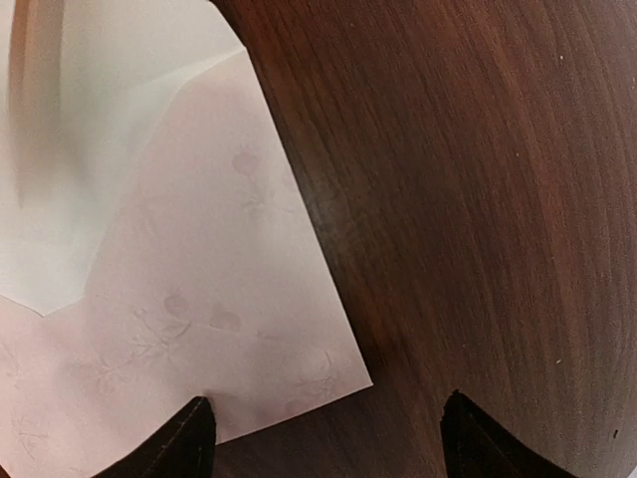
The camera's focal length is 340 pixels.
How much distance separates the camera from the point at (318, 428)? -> 0.104 metres
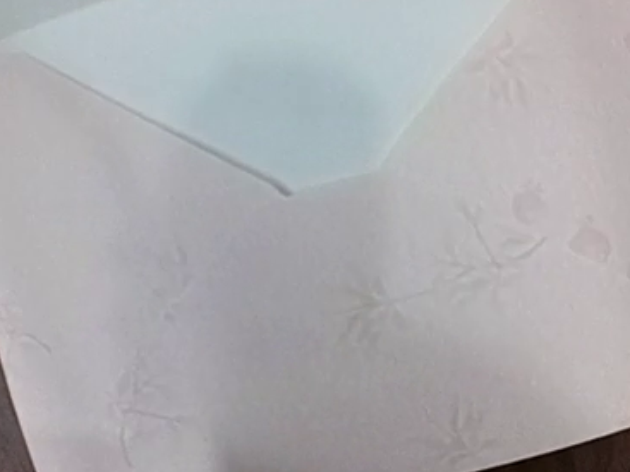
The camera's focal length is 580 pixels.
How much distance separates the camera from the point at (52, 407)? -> 0.117 metres
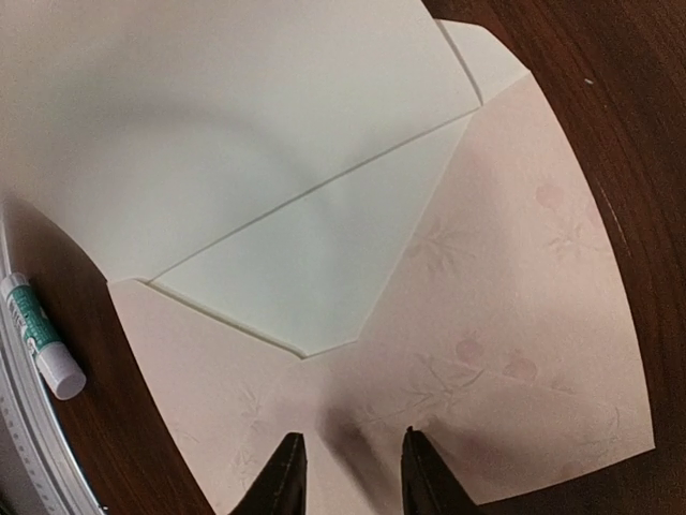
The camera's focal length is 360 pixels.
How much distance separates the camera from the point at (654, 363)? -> 0.072 metres
